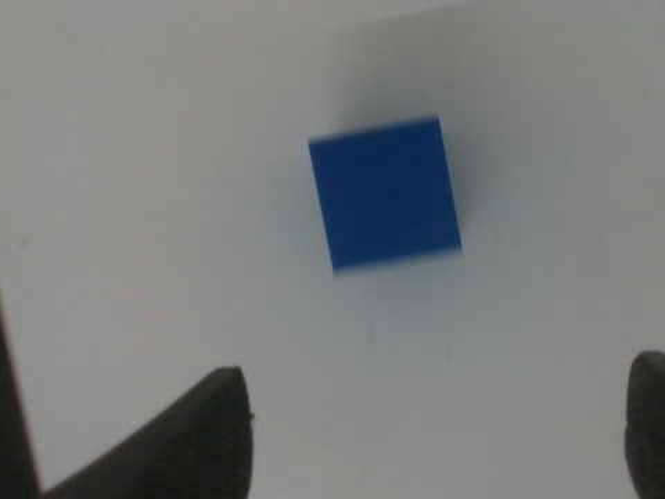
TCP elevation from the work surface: 6.7 inches
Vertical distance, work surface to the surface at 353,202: 2.0 inches
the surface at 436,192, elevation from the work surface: 2.0 inches
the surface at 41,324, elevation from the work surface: 0.0 inches
